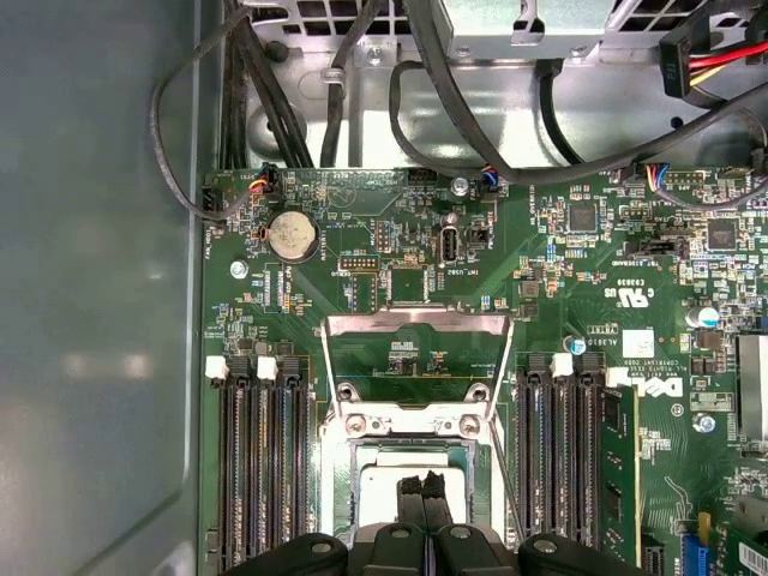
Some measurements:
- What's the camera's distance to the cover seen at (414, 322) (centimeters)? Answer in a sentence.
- The z-distance from the camera to the cover seen at (414, 322) is 19.7cm.
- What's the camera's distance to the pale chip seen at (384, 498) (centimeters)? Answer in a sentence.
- The z-distance from the camera to the pale chip seen at (384, 498) is 18.7cm.
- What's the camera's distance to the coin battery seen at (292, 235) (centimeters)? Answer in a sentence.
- The z-distance from the camera to the coin battery seen at (292, 235) is 19.8cm.
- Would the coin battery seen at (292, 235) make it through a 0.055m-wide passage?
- Yes
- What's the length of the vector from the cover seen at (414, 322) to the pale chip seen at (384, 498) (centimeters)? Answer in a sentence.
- Going straight from the cover seen at (414, 322) to the pale chip seen at (384, 498) covers 7.1cm.
